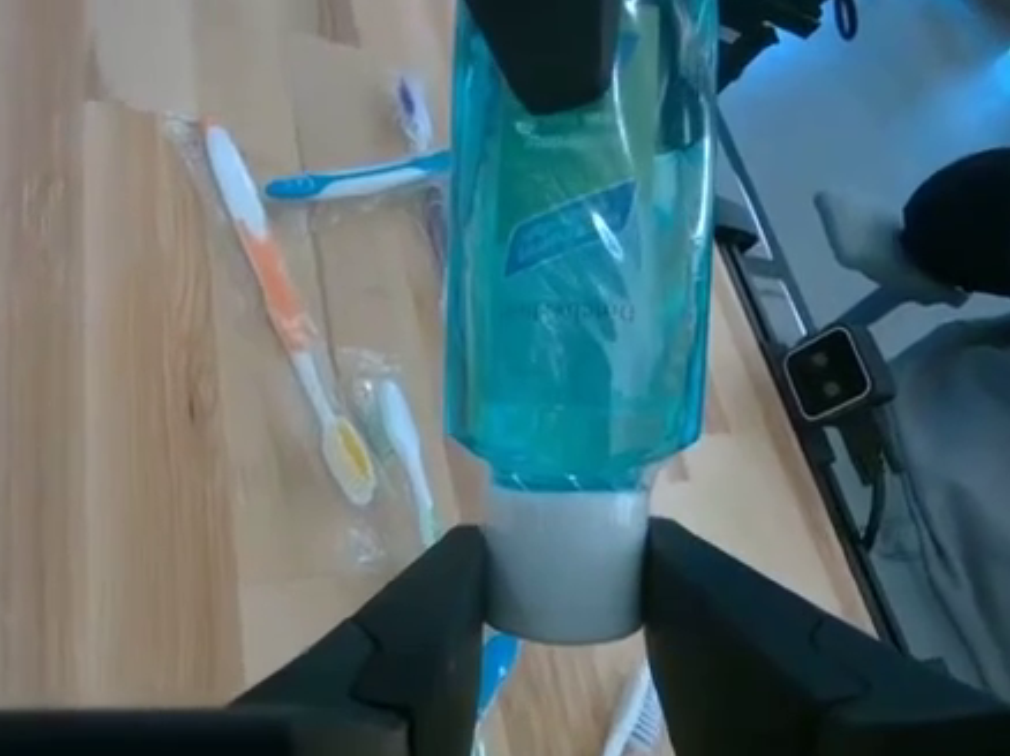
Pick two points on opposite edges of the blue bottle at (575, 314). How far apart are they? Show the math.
Real size ≈ 3.5 cm
Edges: (449, 312), (707, 318)
Apparent size = √((707 − 449)² + (318 − 312)²) = 258 px
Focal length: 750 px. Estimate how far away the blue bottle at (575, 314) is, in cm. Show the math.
Depth = focal length × real size / apparent size = 750 × 3.5 / 258 = 10.2 cm
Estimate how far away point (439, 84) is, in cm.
41.7
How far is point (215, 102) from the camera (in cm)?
33.0
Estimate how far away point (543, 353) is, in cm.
9.6
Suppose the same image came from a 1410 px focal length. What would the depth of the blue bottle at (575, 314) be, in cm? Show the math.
Depth = focal length × real size / apparent size = 1410 × 3.5 / 258 = 19.1 cm
